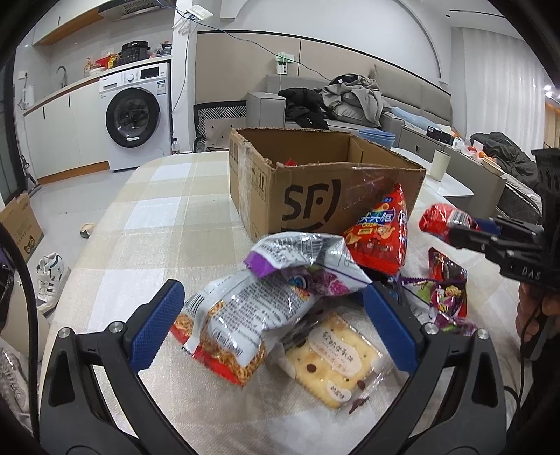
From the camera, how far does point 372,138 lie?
0.810 meters

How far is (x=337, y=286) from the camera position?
0.136m

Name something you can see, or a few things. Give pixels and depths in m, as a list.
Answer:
- box (315, 196): 0.169 m
- red chip bag (382, 235): 0.163 m
- washing machine (137, 119): 1.400 m
- cracker pack (333, 357): 0.127 m
- silver noodle bag (245, 315): 0.119 m
- table (158, 224): 0.263 m

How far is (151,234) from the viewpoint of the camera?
0.245 m

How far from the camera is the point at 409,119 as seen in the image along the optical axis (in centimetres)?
190.2

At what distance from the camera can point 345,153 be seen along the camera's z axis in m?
0.336

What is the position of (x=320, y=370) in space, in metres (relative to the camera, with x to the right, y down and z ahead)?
(0.032, 0.104, 0.120)

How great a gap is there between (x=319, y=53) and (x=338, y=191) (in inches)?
101.36

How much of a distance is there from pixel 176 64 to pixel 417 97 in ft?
10.196

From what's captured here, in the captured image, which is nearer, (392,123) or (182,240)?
(182,240)

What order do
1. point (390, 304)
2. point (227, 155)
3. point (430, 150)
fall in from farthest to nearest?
point (430, 150)
point (227, 155)
point (390, 304)

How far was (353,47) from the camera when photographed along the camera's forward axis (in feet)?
6.090

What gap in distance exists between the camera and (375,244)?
0.529 feet

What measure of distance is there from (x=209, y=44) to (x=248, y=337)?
2.492m

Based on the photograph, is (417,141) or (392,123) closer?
(417,141)

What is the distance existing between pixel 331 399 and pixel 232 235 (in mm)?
207

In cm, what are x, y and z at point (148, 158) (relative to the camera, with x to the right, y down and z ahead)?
(-107.0, -53.2, 156.1)

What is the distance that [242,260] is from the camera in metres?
0.224
